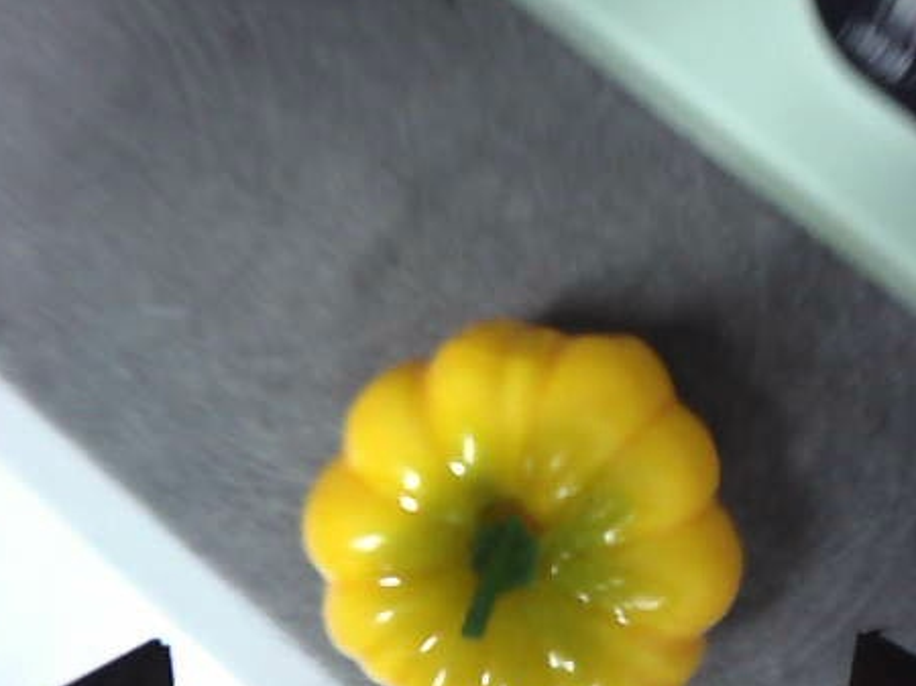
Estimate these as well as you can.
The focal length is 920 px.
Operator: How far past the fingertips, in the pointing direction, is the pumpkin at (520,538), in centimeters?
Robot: 4.4 centimeters along the approach axis.
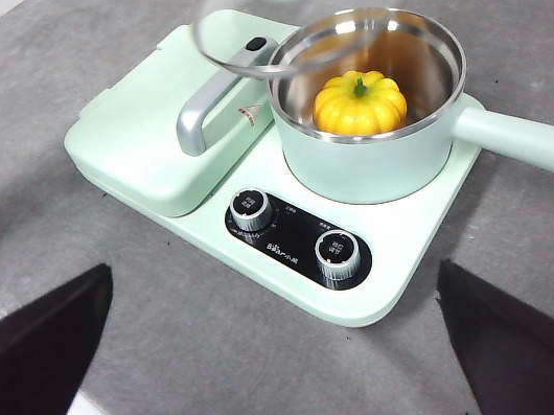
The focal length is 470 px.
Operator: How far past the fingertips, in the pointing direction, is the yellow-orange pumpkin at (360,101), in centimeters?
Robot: 28.9 centimeters along the approach axis.
